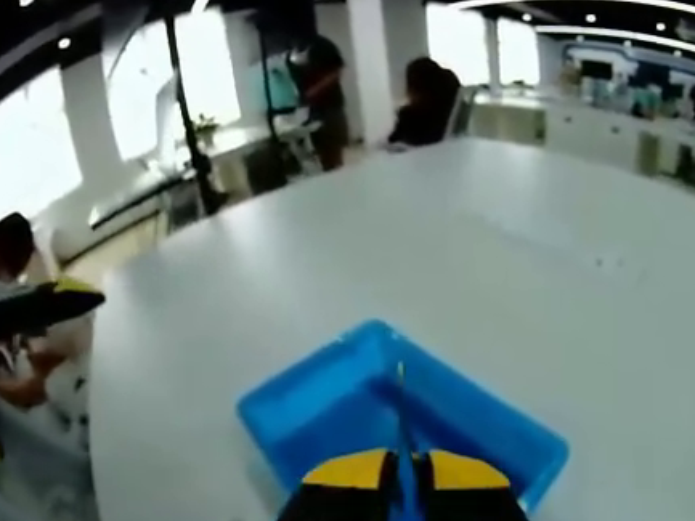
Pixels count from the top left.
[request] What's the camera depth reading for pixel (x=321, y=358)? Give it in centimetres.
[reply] About 23.4 cm
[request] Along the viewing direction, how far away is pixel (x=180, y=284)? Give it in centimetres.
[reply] About 48.4 cm
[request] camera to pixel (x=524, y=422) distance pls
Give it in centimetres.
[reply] About 15.3 cm
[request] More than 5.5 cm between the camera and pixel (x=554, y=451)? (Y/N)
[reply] Y
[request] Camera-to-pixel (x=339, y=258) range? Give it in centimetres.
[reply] About 46.0 cm
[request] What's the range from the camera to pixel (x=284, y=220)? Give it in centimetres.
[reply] About 62.4 cm
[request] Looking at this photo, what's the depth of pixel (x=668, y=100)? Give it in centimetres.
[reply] About 258.1 cm
